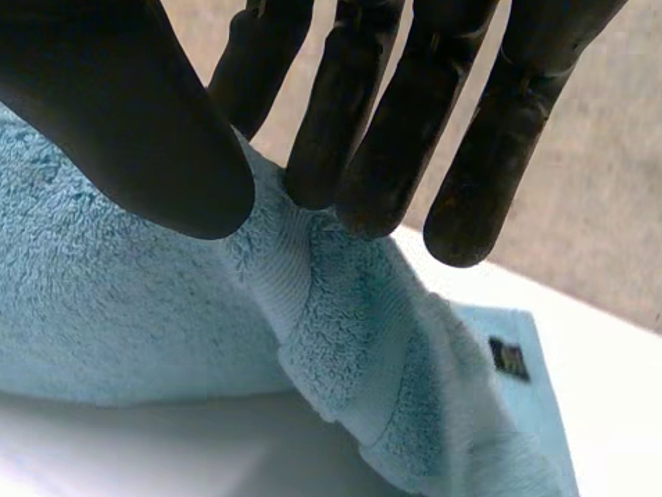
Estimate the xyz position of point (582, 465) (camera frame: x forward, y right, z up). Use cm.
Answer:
(42.1, 18.7, -16.3)

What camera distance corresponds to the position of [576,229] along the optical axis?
2.032 feet

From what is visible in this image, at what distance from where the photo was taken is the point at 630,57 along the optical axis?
1.844 feet

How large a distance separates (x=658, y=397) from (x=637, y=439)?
7.5 centimetres

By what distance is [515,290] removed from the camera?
24.02 inches

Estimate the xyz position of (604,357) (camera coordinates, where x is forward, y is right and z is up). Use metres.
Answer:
(0.548, 0.264, -0.106)

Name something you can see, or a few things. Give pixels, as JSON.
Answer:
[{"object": "towel", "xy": [61, 283]}, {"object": "small dark label", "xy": [507, 358]}]

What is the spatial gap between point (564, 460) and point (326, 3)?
1.819ft

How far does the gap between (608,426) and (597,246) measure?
220 millimetres

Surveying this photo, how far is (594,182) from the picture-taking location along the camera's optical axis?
0.60 metres

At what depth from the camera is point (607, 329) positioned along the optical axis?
59.4 cm

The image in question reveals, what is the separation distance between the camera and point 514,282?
629mm

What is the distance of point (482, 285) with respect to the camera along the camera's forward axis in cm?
59.0

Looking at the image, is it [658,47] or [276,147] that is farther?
[276,147]

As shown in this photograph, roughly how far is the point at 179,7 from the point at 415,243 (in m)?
0.47

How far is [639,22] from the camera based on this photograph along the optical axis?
0.55 meters
